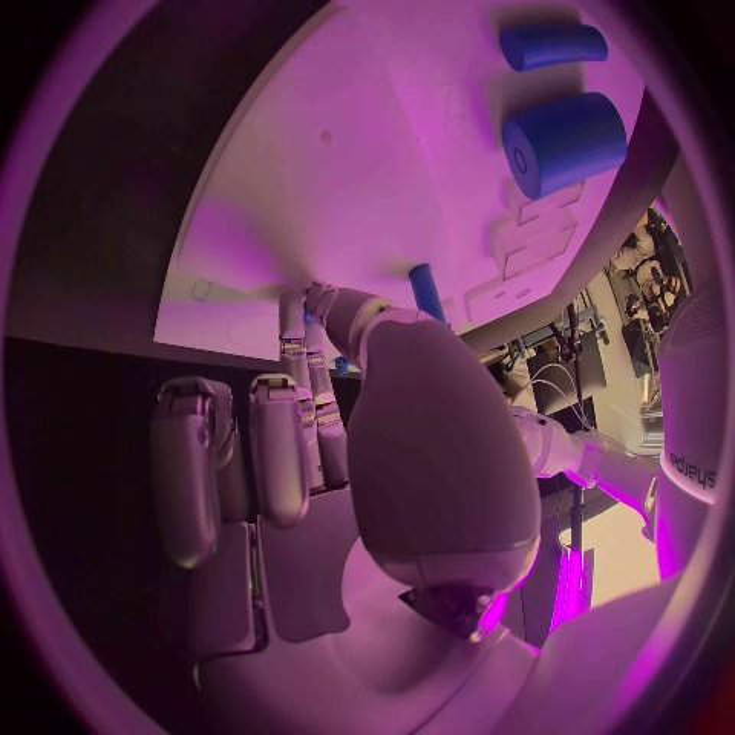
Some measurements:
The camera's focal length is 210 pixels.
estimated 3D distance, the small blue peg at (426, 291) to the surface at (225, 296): 137 millimetres.
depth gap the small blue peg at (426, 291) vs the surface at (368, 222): 25 millimetres.
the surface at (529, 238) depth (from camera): 110 millimetres.
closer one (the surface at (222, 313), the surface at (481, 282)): The surface at (222, 313).
